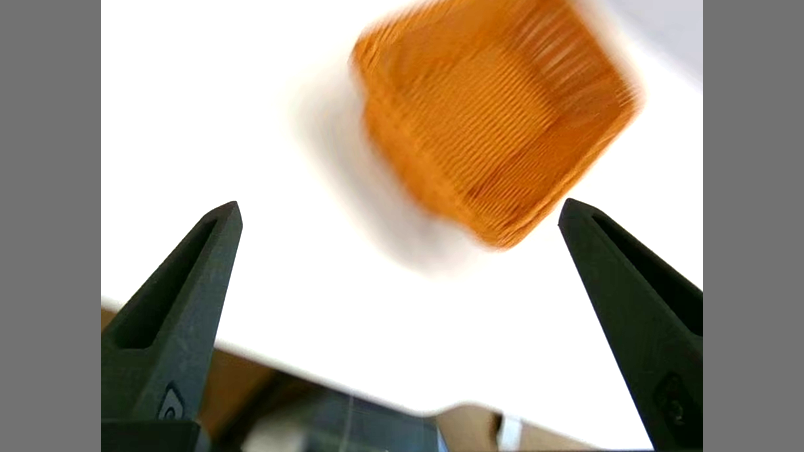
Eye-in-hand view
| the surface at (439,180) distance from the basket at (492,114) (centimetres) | 16.0 |
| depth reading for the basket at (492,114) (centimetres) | 43.9 |
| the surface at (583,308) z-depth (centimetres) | 46.5 |
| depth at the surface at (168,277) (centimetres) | 8.6 |
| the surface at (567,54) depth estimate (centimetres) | 45.3 |
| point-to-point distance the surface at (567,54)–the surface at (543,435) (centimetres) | 38.4 |
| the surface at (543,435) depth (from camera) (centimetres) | 41.0 |
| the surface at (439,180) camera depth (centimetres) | 31.6 |
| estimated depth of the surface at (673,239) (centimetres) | 56.4 |
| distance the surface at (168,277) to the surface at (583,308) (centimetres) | 45.8 |
